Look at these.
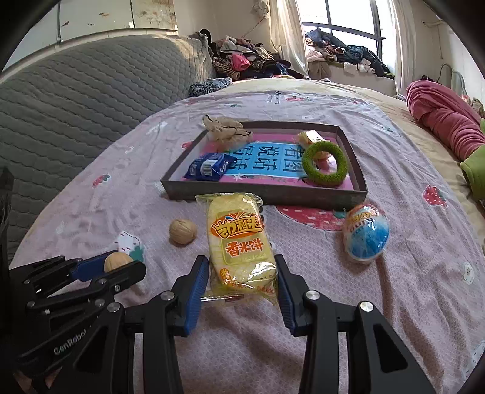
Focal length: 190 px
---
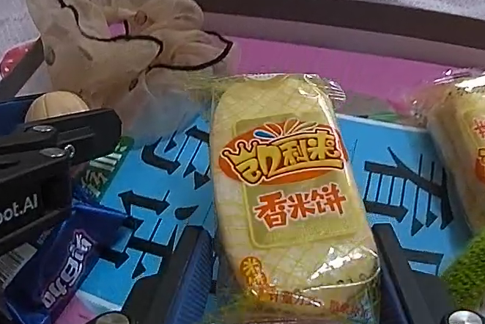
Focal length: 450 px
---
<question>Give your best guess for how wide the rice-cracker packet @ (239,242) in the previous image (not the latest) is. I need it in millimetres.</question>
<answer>Around 38 millimeters.</answer>
